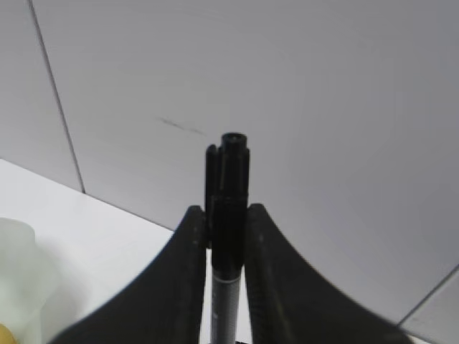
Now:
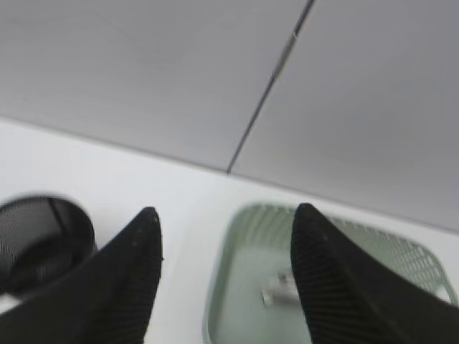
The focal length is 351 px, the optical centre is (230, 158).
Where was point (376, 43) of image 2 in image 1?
out of view
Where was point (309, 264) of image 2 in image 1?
on the gripper
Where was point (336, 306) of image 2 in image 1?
on the gripper
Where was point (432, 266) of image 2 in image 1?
out of view
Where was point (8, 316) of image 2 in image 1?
on the gripper
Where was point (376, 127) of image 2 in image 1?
out of view
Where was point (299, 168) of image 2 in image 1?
out of view
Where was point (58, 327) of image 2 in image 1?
on the gripper
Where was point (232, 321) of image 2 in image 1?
out of view
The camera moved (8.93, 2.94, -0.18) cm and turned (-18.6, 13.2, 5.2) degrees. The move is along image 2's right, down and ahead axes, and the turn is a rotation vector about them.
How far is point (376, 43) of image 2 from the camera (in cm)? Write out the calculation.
Same point in image 1: out of view, so can't triangulate
Estimated depth ≈ 27.6 cm
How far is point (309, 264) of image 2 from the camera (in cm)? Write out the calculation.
Same point in image 1: it moves with the camera, so can't triangulate
Estimated depth ≈ 10.1 cm
